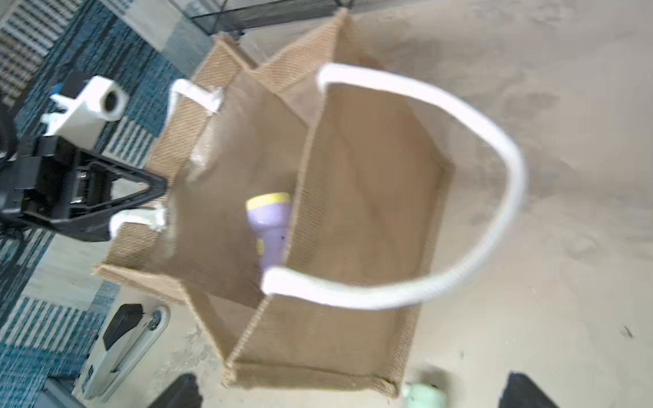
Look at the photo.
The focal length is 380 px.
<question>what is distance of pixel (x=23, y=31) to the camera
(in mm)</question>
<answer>It's roughly 615 mm from the lens.</answer>
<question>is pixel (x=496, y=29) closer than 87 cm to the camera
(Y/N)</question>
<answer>Y.</answer>
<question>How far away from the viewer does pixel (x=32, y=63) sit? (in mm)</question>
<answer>Close to 630 mm.</answer>
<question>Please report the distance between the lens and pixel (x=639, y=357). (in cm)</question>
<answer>30.5 cm.</answer>
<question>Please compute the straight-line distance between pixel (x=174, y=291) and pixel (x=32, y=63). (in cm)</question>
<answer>Estimated: 54.9 cm.</answer>
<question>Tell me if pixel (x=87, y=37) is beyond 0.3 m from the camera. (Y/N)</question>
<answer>Y.</answer>
